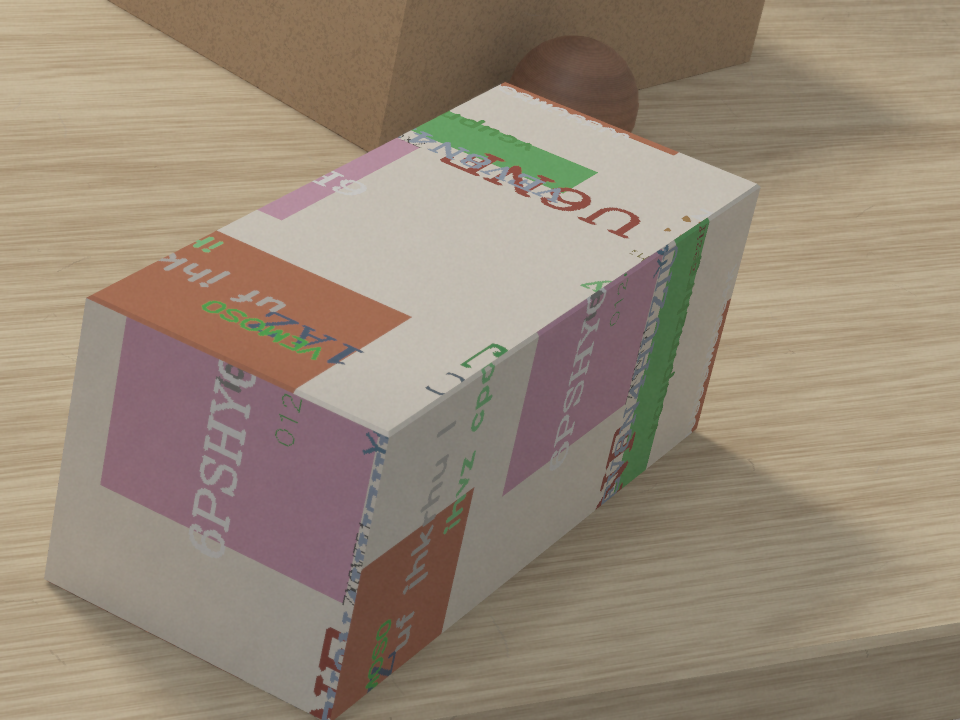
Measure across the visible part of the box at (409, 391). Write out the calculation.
Real size ≈ 10.4 cm
Edge pixels: (261, 207), (539, 553)
Size in pixels = √((539 − 261)² + (553 − 207)²) = 444 px
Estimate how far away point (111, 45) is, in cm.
90.6
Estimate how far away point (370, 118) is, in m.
0.87
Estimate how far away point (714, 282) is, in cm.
72.4
